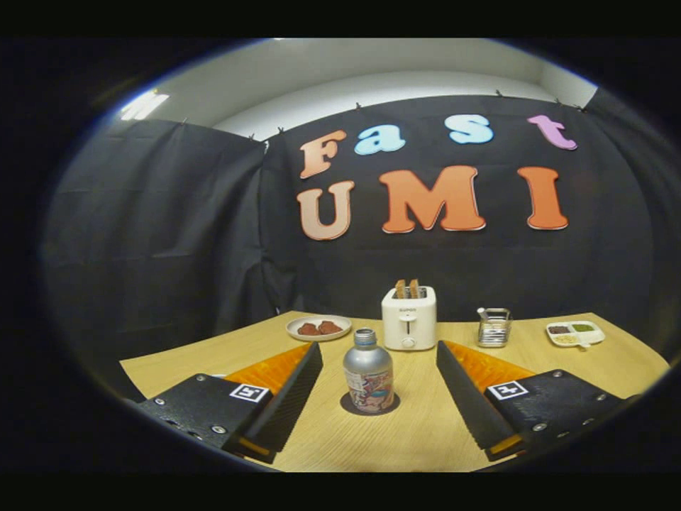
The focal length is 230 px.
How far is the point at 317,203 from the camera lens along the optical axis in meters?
1.054

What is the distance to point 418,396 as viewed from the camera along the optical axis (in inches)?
12.47

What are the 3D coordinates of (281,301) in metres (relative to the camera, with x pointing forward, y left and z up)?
(1.117, 0.301, -0.257)

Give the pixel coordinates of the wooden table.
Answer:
[408,440]

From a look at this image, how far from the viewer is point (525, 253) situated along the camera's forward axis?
631mm

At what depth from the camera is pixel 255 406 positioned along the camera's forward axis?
0.207ft

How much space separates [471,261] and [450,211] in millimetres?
225

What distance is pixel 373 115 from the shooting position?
884 millimetres

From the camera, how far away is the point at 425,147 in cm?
78.3

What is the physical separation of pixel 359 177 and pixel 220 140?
0.809 meters

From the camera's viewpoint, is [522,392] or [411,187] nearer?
[522,392]

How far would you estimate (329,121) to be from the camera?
100.3 cm

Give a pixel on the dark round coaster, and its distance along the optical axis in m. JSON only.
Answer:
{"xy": [348, 405], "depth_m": 0.316}

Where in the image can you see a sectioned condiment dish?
(575,333)

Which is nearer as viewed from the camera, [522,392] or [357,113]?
[522,392]

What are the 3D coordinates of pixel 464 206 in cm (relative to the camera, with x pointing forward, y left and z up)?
(73.3, -44.0, 20.7)

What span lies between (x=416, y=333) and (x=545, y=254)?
59.2 cm

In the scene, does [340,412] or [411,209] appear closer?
[340,412]

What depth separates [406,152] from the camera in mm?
824

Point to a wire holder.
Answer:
(494, 326)

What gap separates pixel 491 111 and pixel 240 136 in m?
1.276

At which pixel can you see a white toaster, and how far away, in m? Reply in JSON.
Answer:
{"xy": [409, 317], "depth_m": 0.514}
